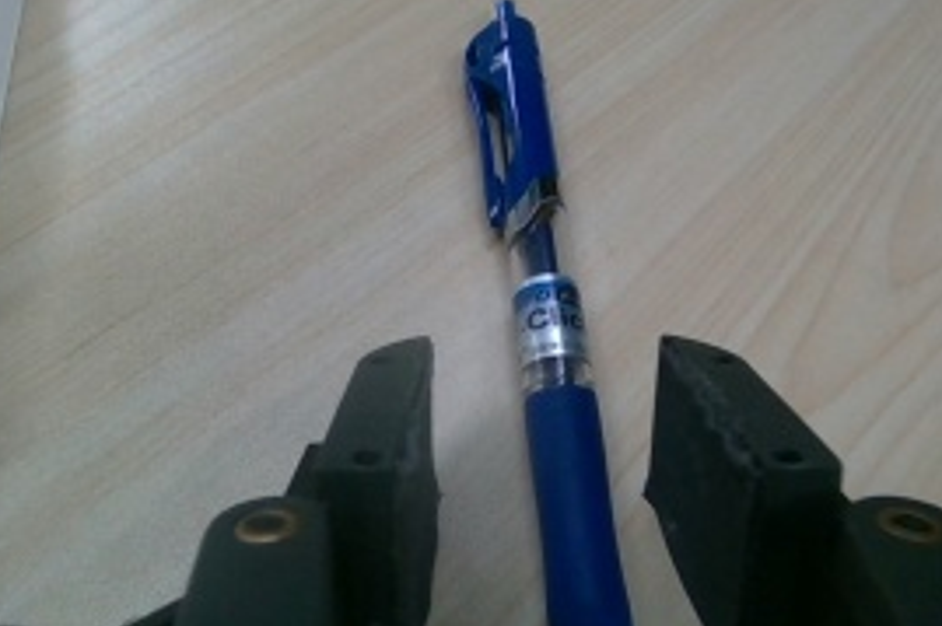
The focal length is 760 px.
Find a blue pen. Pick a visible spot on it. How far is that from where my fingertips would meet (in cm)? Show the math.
Where the fingertips would meet: at (537, 404), depth ~ 11.4 cm
Blue pen: at (590, 613), depth ~ 10.5 cm
Forward = object depth - fingertip depth = 10.5 - 11.4 = -0.9 cm
Right of the fingertips ~ 0.7 cm
Down from the fingertips ~ 2.9 cm
Distance = sqrt(forward**2 + right**2 + down**2) = sqrt((-0.9)**2 + 0.7**2 + 2.9**2) = 3.1 cm
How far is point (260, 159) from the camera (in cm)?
14.7
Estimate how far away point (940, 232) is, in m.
0.156
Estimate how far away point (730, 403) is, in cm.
8.1
